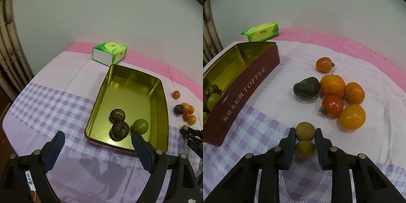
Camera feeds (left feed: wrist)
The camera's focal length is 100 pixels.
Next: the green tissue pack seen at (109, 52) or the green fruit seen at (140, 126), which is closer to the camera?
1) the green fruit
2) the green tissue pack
1

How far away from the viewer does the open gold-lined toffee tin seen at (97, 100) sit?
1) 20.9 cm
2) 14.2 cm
1

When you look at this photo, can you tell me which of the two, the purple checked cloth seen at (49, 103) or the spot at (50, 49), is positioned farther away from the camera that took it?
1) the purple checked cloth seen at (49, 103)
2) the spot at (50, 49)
2

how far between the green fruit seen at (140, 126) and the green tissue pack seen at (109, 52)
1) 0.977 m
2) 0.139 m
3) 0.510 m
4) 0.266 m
4

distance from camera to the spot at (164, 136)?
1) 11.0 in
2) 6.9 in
2

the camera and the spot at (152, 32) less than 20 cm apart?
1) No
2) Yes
1

